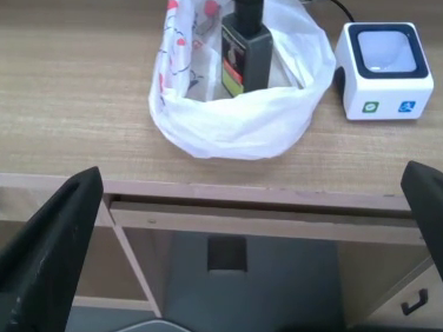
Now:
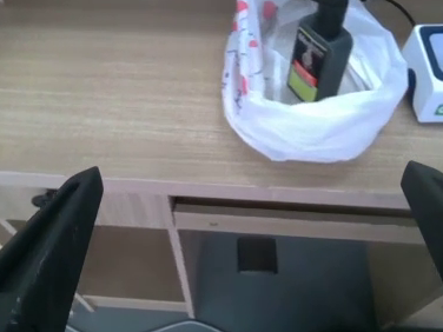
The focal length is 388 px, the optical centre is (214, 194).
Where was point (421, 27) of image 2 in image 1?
[350, 25]
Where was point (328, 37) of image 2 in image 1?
[247, 35]
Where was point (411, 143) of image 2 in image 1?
[339, 140]
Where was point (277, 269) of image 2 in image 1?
[246, 267]
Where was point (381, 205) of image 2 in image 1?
[302, 202]
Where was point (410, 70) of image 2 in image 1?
[340, 68]
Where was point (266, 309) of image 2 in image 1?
[234, 307]
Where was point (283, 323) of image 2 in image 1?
[250, 321]
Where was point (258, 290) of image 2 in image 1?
[227, 289]
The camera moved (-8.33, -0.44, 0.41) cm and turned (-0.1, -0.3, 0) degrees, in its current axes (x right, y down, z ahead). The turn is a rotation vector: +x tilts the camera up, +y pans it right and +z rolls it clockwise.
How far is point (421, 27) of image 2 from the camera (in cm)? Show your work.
Match in image 1: (350, 25)
Lens distortion: small
Without the rotation = (350, 25) rotated by (0.1, 0.3, 0) degrees = (352, 24)
Parallax in x = 352 - 421 = -69 px
Pixels from centre = 352 - 214 = 138 px
Depth = (focal length * move right - pixels from centre * move ahead) / parallax = (388 * (-8.33) - 138 * 0.41) / (-69) = (-3232.04 - 56.58) / (-69) = -3288.62 / (-69) = 47.7 cm
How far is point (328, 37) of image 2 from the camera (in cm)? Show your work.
Match in image 1: (247, 35)
Lens distortion: small
Without the rotation = (247, 35) rotated by (0.1, 0.3, 0) degrees = (249, 34)
Parallax in x = 249 - 328 = -79 px
Pixels from centre = 249 - 214 = 35 px
Depth = (focal length * move right - pixels from centre * move ahead) / parallax = (388 * (-8.33) - 35 * 0.41) / (-79) = (-3232.04 - 14.35) / (-79) = -3246.39 / (-79) = 41.1 cm
